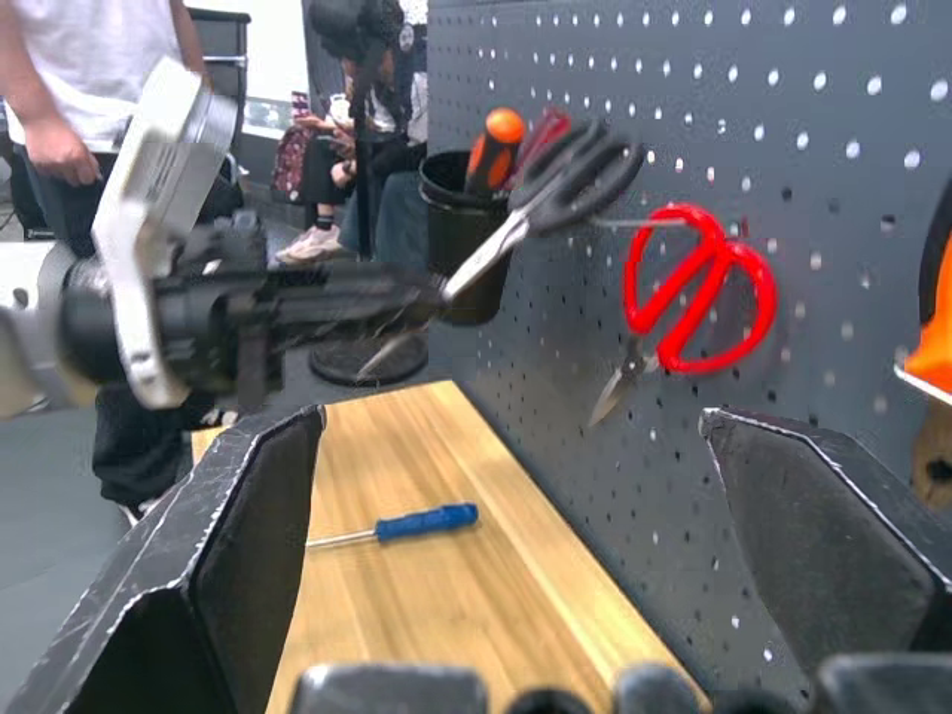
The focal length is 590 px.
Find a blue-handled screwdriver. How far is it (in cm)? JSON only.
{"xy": [451, 516], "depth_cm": 49.0}
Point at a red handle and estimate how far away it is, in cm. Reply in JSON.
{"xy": [719, 253], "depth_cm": 29.5}
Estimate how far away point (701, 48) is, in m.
0.31
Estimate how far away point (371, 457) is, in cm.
58.0
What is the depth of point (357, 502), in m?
0.53
